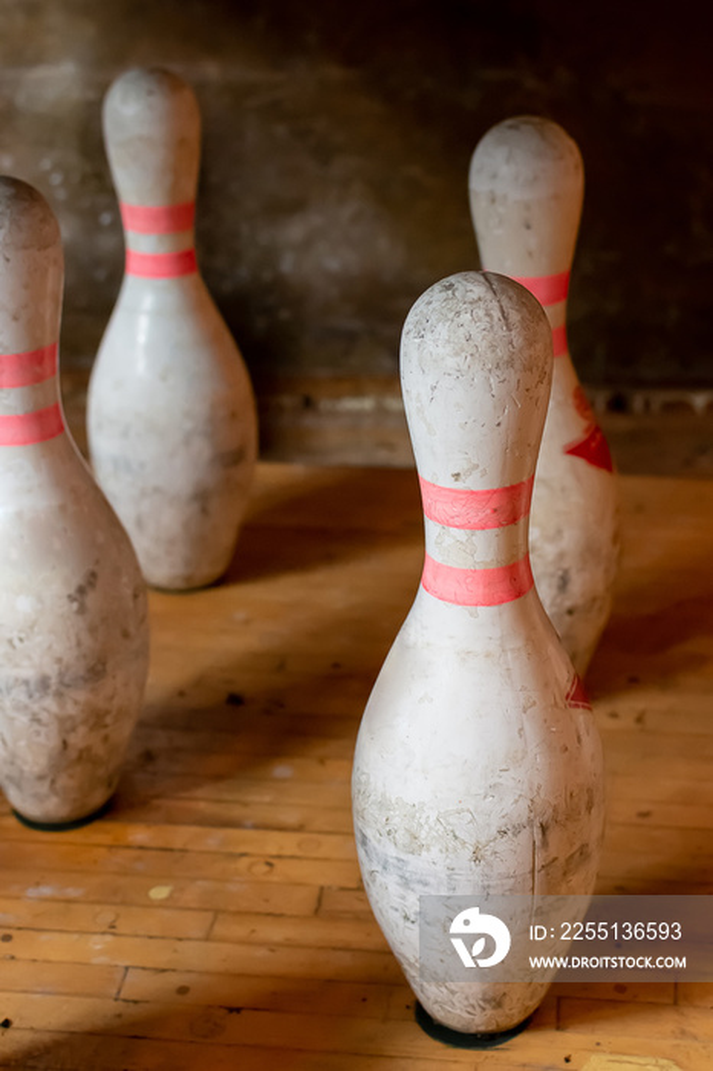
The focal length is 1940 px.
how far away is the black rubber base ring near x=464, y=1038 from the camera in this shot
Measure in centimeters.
Approximately 99.1 centimetres.
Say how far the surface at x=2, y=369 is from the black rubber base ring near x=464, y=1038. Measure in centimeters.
Approximately 43.0 centimetres.
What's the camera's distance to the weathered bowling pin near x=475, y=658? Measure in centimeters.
Approximately 92.8 centimetres.
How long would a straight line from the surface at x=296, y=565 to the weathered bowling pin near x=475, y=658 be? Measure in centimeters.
Approximately 56.0 centimetres.
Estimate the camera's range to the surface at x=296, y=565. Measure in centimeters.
Approximately 147.7 centimetres.
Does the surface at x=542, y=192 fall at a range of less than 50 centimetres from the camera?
No.
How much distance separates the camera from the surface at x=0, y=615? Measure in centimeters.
Approximately 106.8 centimetres.
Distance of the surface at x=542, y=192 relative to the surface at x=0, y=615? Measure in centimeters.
Approximately 39.9 centimetres.
